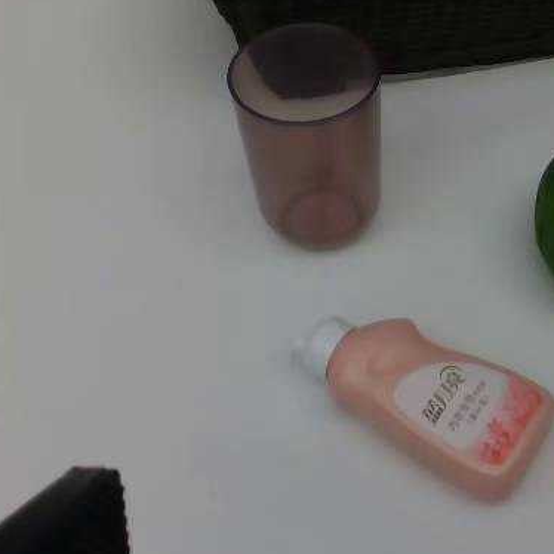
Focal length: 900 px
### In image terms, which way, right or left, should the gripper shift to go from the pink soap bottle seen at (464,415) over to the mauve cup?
Left

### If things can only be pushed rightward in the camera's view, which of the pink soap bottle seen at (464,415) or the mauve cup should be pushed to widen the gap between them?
The pink soap bottle

